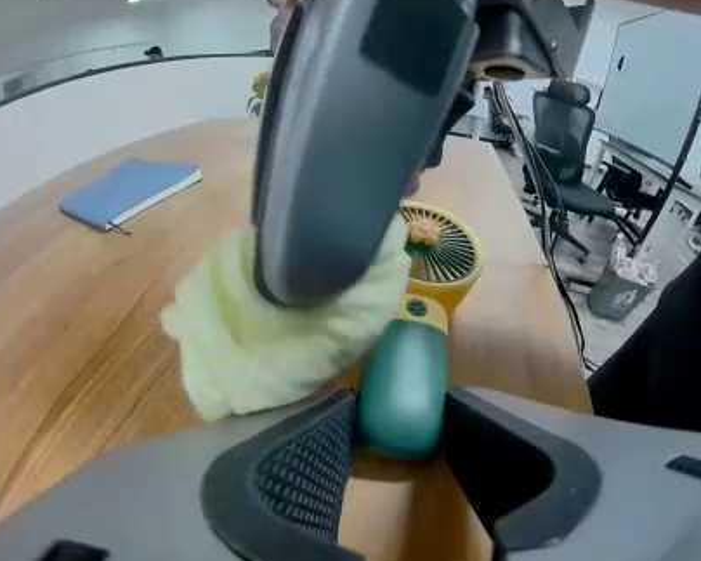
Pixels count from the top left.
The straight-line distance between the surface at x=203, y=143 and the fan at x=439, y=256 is 0.624 metres.
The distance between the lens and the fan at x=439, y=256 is 0.126 metres.
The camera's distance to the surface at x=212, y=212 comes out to 0.264 metres.
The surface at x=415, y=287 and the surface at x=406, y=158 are 0.067 metres apart.
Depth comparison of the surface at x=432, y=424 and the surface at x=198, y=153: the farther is the surface at x=198, y=153.
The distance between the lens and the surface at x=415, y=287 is 0.117 metres.
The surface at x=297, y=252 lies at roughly 0.066 metres from the camera.
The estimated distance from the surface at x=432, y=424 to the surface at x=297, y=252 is 0.072 metres.
